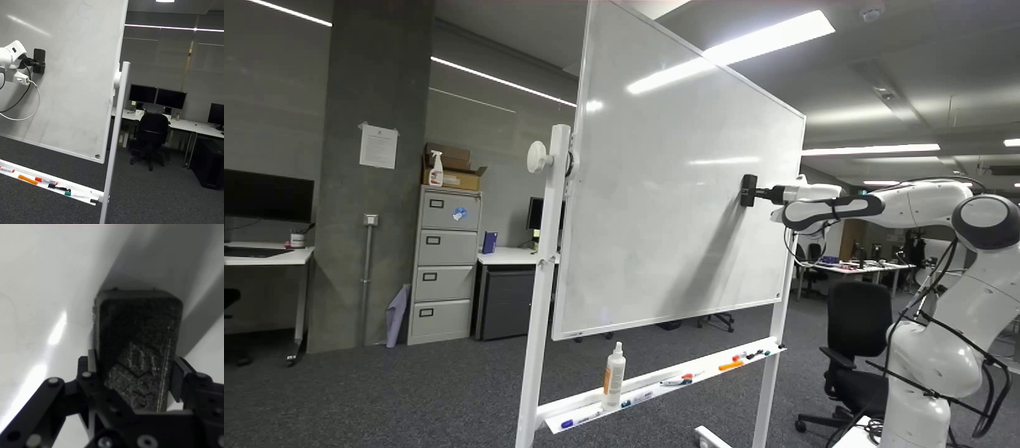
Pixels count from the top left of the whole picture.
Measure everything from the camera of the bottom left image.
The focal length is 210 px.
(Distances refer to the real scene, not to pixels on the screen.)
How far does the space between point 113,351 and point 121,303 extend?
31 mm

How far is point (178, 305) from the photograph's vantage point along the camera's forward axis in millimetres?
132

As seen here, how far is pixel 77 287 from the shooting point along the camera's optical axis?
153 millimetres

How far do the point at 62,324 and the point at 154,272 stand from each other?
0.252ft

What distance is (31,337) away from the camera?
164mm

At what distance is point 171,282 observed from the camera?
15.9 cm

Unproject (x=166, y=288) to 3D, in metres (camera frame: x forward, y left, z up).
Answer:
(0.161, -0.039, 0.035)

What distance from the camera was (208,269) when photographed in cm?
15.9

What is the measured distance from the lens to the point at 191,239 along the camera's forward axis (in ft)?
0.49

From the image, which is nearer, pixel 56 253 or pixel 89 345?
pixel 56 253

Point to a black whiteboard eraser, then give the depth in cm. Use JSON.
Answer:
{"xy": [140, 323], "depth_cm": 13.1}

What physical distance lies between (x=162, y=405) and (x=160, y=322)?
60 mm

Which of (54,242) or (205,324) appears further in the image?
(205,324)

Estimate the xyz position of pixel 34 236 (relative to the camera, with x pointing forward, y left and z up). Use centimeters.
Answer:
(13.6, 5.1, 6.6)

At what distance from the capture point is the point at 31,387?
7.14 inches

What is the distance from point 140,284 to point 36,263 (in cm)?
7.6

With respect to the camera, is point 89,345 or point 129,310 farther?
point 89,345

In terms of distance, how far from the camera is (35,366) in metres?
0.17
